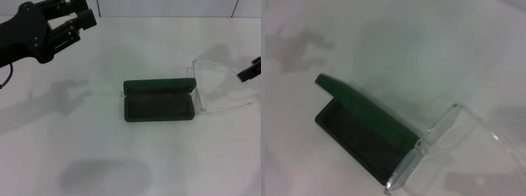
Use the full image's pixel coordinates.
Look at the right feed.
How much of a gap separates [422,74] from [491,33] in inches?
4.86

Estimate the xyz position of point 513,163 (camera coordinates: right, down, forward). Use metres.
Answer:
(0.142, 0.080, 0.307)

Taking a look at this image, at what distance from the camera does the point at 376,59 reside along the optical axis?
41.6 centimetres

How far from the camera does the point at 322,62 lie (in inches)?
17.31

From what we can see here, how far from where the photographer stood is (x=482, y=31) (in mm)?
392

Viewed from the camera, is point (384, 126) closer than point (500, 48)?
Yes

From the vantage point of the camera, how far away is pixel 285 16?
0.514 meters

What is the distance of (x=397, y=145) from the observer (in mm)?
270

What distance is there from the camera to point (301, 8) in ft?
1.688

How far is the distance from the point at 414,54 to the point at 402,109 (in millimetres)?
97

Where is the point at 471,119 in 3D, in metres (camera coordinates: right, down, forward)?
(0.101, 0.029, 0.342)

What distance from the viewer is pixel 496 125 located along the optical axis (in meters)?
0.330

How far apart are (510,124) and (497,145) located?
0.111 ft

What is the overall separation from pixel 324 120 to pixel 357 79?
84 mm

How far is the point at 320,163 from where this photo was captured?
0.361 metres

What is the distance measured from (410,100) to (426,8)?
0.177 m

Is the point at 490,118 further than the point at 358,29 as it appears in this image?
No

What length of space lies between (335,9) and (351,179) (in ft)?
1.079

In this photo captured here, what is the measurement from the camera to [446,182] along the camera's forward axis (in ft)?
1.032

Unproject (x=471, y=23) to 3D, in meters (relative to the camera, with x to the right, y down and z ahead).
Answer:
(0.118, -0.122, 0.403)
